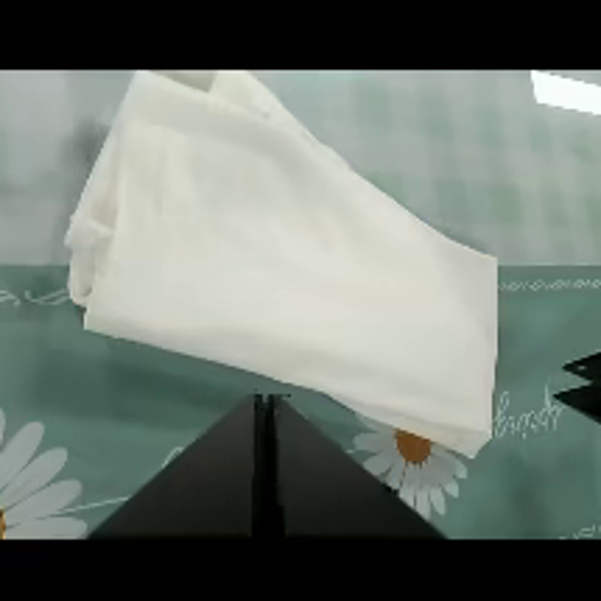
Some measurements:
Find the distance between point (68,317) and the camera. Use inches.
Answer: 14.4 inches
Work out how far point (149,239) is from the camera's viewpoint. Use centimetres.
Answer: 37.6 centimetres
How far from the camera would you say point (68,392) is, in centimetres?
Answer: 35.7 centimetres
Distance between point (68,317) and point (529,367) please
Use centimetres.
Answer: 41.3 centimetres
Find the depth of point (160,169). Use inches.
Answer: 15.5 inches
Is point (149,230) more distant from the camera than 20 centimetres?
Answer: Yes
